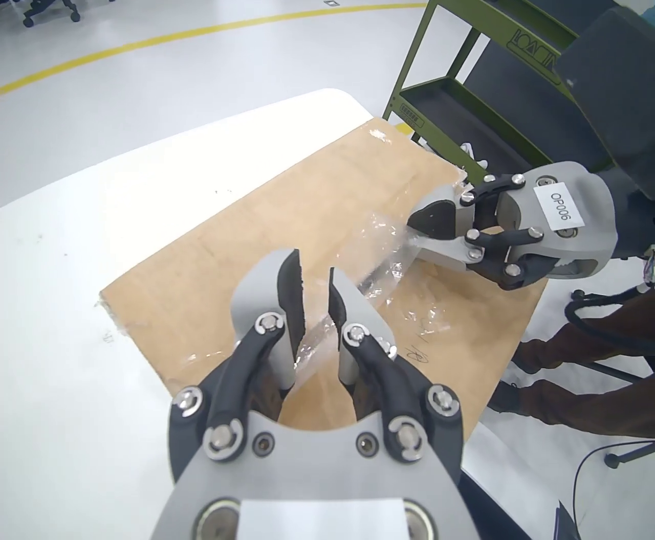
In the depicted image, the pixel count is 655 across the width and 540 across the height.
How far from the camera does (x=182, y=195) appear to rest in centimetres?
37.9

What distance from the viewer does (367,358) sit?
0.261ft

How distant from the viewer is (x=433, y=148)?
0.828m

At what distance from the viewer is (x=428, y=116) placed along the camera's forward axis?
881 mm

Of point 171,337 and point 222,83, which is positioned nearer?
point 171,337

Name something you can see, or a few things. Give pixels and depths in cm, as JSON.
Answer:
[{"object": "green cart", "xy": [450, 102], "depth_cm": 95.6}]

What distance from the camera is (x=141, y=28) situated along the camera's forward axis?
1501 millimetres

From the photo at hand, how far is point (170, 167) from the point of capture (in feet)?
1.295

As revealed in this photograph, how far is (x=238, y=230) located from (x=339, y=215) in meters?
0.084

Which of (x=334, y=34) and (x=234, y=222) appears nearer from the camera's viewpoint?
(x=234, y=222)

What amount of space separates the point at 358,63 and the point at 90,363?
7.311 ft

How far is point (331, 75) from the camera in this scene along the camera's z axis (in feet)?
5.216

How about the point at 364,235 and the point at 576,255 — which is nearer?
the point at 576,255

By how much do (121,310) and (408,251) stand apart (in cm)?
20.9

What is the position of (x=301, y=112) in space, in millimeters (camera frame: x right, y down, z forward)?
(-35, -329, 494)

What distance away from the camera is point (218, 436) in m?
0.058

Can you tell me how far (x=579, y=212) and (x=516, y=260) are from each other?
4.4 cm

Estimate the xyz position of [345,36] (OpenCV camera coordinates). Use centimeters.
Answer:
(21.2, -186.8, 183.3)
